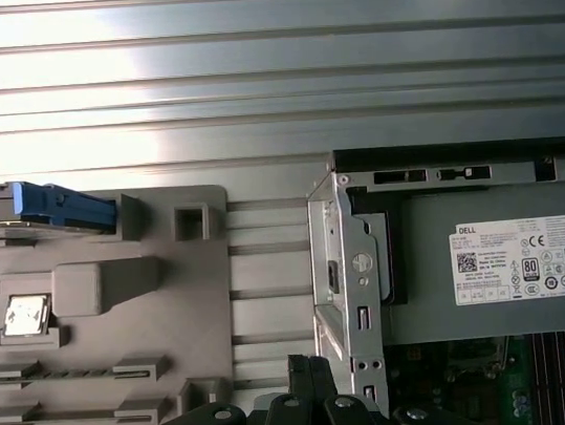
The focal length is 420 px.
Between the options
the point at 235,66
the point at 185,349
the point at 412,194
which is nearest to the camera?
the point at 412,194

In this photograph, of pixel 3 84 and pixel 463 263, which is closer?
pixel 463 263

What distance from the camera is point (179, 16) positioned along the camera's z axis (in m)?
0.388

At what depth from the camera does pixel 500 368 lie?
1.145 ft

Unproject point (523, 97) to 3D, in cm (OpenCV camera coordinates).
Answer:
(22.7, -10.9, 38.7)

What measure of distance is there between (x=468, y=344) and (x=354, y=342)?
19.3 cm

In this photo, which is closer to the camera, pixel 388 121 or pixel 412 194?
pixel 412 194

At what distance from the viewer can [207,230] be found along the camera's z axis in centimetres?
33.1

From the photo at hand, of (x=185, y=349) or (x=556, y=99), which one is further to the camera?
(x=556, y=99)

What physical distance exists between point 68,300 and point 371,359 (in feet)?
0.539

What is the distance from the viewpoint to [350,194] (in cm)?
20.9

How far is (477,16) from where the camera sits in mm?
392

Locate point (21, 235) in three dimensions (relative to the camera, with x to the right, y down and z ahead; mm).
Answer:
(-199, 18, 314)

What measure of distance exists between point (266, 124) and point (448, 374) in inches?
10.59

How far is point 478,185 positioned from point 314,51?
0.766 feet

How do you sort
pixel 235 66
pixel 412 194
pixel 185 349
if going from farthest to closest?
pixel 235 66, pixel 185 349, pixel 412 194

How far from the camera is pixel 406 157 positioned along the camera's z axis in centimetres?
21.0

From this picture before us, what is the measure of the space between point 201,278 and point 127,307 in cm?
7.0

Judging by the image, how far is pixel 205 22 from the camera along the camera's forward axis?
0.388m

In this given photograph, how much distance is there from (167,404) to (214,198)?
0.183 metres

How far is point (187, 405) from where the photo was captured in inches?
13.18

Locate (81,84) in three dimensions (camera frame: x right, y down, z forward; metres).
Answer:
(-0.187, -0.119, 0.383)

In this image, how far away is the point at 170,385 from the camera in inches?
14.14
